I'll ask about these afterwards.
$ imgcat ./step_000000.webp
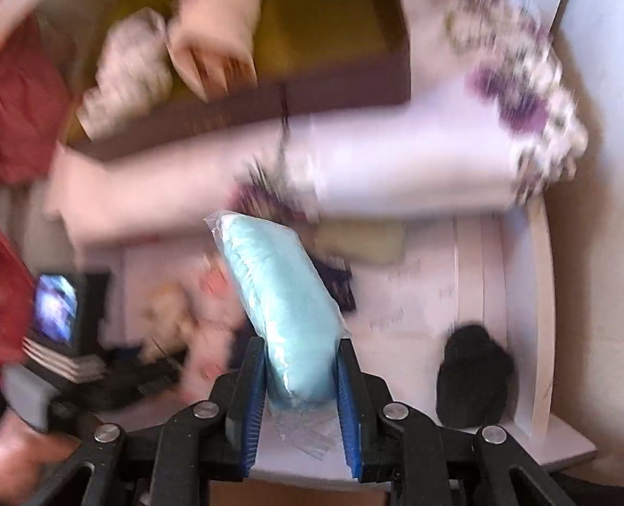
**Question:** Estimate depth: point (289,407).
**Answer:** Approx. 4.2 inches.

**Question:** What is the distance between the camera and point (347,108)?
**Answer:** Approx. 7.5 inches.

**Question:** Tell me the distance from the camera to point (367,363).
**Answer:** Approx. 11.2 inches.

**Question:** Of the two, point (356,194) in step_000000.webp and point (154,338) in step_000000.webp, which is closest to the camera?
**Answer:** Point (356,194) in step_000000.webp.

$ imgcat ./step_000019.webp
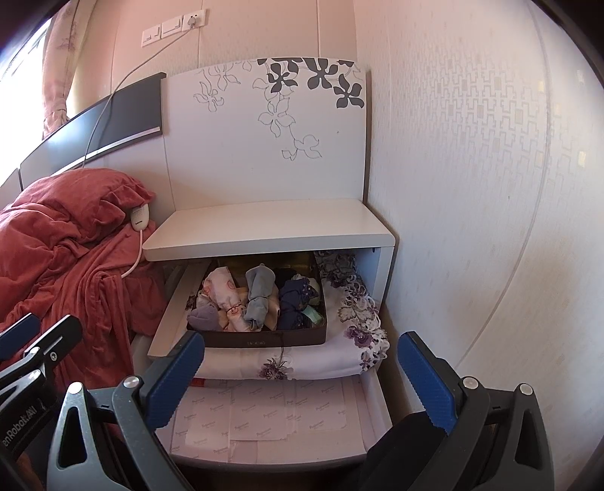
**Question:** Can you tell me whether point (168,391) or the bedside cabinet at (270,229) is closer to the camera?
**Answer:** Point (168,391).

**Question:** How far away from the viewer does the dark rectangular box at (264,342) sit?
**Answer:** Approx. 16.9 inches.

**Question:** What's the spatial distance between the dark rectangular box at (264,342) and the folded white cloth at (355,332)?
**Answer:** Approx. 7.3 inches.

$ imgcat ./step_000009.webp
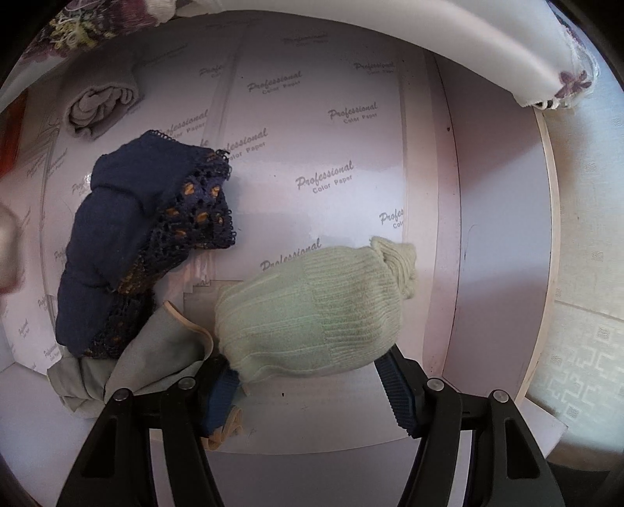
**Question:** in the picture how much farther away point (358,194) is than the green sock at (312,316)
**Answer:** Approx. 2.3 inches.

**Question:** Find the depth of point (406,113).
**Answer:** Approx. 5.5 inches.

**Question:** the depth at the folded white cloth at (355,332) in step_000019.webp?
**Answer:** Approx. 17.9 inches.

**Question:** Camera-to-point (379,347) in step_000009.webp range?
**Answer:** Approx. 3.2 inches.

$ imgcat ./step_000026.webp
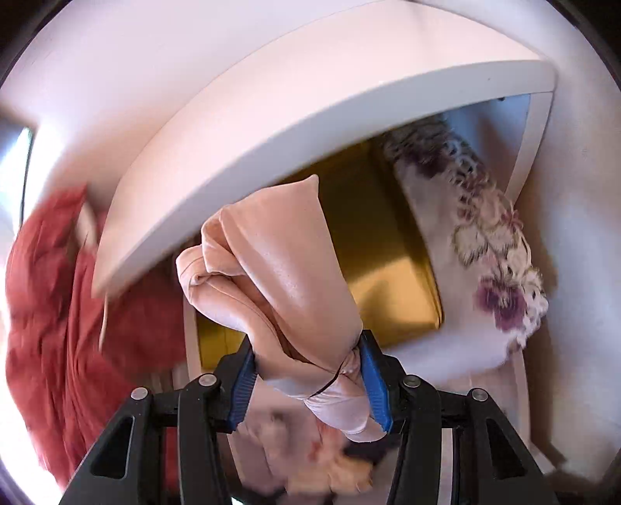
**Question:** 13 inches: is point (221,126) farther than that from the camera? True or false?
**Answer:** False.

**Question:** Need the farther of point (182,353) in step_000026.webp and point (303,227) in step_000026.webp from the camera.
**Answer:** Point (182,353) in step_000026.webp.

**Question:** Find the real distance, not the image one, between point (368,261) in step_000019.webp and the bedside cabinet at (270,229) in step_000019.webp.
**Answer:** Approx. 9.8 inches.

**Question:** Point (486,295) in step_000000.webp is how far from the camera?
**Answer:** Approx. 10.4 inches.

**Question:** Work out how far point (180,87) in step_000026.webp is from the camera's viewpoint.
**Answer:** Approx. 8.5 inches.

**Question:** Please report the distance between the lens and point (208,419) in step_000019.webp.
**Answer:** Approx. 14.6 inches.

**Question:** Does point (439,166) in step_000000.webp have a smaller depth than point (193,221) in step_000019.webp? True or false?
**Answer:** True.

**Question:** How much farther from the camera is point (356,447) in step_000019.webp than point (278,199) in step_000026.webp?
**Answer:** 8.9 inches.

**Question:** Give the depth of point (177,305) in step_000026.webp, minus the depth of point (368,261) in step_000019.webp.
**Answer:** -6.1 inches.

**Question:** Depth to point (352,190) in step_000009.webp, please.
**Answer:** Approx. 5.5 inches.

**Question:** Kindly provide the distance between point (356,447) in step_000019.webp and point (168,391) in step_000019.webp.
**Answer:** Approx. 17.3 inches.

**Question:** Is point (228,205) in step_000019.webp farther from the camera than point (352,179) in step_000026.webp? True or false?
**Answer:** True.

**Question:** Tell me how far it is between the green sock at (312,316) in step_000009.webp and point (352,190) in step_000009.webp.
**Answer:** Approx. 3.6 inches.

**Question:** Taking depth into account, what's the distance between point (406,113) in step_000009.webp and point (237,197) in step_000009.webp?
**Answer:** Approx. 5.4 inches.

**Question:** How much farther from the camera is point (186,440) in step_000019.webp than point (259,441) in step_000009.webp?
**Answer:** 7.0 inches.

